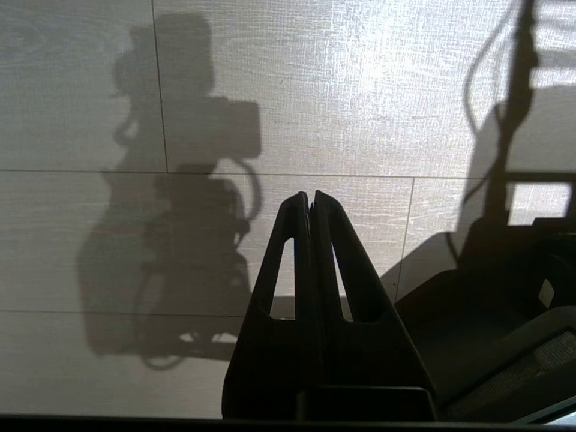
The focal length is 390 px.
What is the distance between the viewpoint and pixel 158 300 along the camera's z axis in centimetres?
50.9

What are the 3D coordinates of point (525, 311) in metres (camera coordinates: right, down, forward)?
(0.280, 0.112, 0.466)

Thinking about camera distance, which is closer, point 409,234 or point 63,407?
point 409,234

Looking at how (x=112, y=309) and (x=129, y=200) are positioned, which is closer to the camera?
(x=129, y=200)

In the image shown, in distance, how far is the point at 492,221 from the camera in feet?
1.55

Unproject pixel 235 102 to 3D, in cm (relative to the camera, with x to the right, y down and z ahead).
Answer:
(-5.6, -12.2, 41.9)

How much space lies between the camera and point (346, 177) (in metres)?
0.45

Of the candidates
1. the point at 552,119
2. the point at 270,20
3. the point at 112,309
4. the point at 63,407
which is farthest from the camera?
the point at 63,407

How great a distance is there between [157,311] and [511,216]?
459 millimetres

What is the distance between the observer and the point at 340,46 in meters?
0.40

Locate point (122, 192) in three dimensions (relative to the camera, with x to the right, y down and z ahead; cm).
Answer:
(-19.5, -2.8, 45.5)

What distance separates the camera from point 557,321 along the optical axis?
12.24 inches

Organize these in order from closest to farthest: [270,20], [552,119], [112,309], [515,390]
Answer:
1. [515,390]
2. [270,20]
3. [552,119]
4. [112,309]

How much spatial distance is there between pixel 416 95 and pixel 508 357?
265 mm

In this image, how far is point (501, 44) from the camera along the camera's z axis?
40.0 cm

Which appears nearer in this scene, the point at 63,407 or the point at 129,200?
the point at 129,200

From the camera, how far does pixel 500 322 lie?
0.46 metres

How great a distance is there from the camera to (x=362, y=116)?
0.43 m

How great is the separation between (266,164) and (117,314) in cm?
28.9

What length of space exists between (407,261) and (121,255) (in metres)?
0.36

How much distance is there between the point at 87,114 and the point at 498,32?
436mm

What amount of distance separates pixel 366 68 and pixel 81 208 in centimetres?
36.4

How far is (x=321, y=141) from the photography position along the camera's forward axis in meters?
0.43
